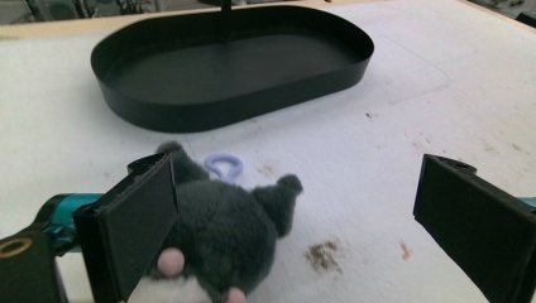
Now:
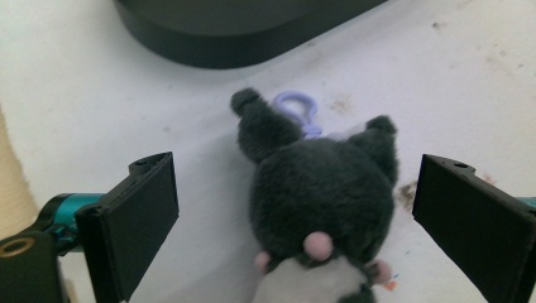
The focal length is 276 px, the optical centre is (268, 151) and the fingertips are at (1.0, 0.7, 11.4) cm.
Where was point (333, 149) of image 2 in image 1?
[217, 187]
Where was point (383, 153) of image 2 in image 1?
[279, 202]
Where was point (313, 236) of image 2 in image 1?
[166, 252]
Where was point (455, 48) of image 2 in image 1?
[384, 133]
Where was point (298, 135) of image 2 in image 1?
[202, 179]
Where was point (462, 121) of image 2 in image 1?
[382, 192]
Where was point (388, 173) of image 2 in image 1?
[276, 219]
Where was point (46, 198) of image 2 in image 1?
out of view
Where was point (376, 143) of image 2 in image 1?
[275, 194]
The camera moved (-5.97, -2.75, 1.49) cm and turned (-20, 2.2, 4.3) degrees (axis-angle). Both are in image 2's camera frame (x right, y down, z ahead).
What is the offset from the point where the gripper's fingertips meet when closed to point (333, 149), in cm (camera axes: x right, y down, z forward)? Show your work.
Match in image 1: (217, 187)
Lens distortion: small
Corrected for the turn = (217, 187) rotated by (20, -2.2, -4.3) degrees = (204, 94)
Disparity in x = 204 - 333 = -129 px
Pixels from centre = 204 - 268 = -64 px
Depth = (focal length · move right - pixels from centre · move ahead) / disparity = (276 · (-5.97) - (-64) · 1.49) / (-129) = (-1647.72 - (-95.36)) / (-129) = -1552.36 / (-129) = 12.0 cm
Right of the camera = (x - centre x) · depth / focal length = (333 - 268) · 12.0 / 276 = 2.8 cm
Down from the camera = (y - centre y) · depth / focal length = (149 - 151) · 12.0 / 276 = -0.1 cm
From the fingertips = (right, down, depth) - fingertips = (2.8, -0.1, 12.0) - (1.0, 0.7, 11.4) = (1.8, -0.8, 0.6) cm
Between the fingers? maybe
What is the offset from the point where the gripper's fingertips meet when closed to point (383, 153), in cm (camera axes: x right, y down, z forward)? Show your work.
Match in image 1: (279, 202)
Lens distortion: small
Corrected for the turn = (279, 202) rotated by (20, -2.2, -4.3) degrees = (268, 104)
Disparity in x = 268 - 383 = -115 px
Pixels from centre = 268 - 268 = 0 px
Depth = (focal length · move right - pixels from centre · move ahead) / disparity = (276 · (-5.97) - 0 · 1.49) / (-115) = (-1647.72 - 0) / (-115) = -1647.72 / (-115) = 14.3 cm
Right of the camera = (x - centre x) · depth / focal length = (383 - 268) · 14.3 / 276 = 6.0 cm
Down from the camera = (y - centre y) · depth / focal length = (153 - 151) · 14.3 / 276 = 0.1 cm
From the fingertips = (right, down, depth) - fingertips = (6.0, 0.1, 14.3) - (1.0, 0.7, 11.4) = (5.0, -0.6, 2.9) cm
Between the fingers? no
